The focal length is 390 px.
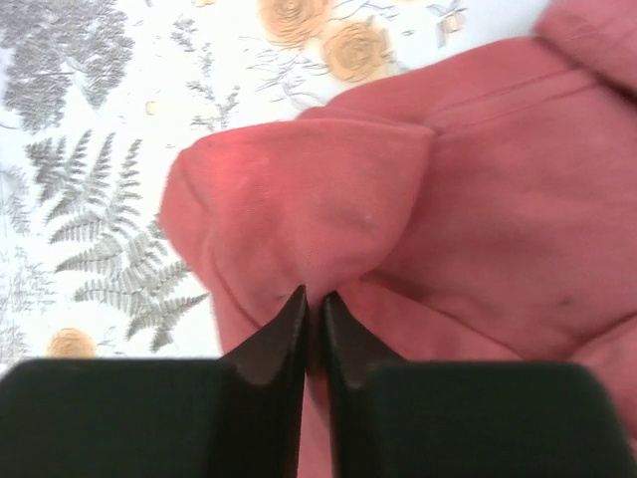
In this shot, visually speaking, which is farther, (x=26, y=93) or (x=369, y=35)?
(x=26, y=93)

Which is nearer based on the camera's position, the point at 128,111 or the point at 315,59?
the point at 315,59

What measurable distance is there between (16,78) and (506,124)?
289 millimetres

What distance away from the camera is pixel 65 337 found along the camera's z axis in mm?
238

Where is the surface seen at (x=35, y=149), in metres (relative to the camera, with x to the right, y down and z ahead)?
(-0.178, -0.059, 0.243)

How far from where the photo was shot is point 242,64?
0.199 meters

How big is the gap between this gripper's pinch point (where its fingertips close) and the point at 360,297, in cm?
1.8

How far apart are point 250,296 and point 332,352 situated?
6.7 centimetres

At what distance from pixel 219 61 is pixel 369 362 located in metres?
0.183

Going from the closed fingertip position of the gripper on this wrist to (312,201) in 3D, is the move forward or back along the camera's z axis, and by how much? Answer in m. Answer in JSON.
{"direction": "back", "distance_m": 0.019}

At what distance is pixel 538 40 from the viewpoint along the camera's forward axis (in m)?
0.140

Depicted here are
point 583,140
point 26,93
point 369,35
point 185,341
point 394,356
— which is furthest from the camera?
point 26,93

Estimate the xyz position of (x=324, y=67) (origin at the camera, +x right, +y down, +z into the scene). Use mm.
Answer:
(3, -84, 186)

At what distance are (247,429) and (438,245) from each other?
0.116m

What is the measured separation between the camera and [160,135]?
215 mm

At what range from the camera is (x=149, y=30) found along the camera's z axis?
0.216m

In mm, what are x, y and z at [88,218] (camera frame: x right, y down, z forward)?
(-138, -15, 231)

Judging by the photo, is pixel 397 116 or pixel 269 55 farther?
pixel 269 55

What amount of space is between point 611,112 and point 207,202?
14.8 centimetres

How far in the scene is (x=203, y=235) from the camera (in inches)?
6.32

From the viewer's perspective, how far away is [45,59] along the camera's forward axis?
0.239 m

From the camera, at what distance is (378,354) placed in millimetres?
83

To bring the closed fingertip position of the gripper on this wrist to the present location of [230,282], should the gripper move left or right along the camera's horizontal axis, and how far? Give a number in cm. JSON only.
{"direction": "left", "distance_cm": 3.2}

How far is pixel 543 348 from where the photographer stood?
145mm

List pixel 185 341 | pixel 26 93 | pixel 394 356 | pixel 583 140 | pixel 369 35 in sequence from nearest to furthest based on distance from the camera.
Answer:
pixel 394 356 < pixel 583 140 < pixel 369 35 < pixel 185 341 < pixel 26 93

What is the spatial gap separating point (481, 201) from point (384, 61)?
3.24 inches

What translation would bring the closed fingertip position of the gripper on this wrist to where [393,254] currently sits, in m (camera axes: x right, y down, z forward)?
(0.030, -0.015, 0.002)
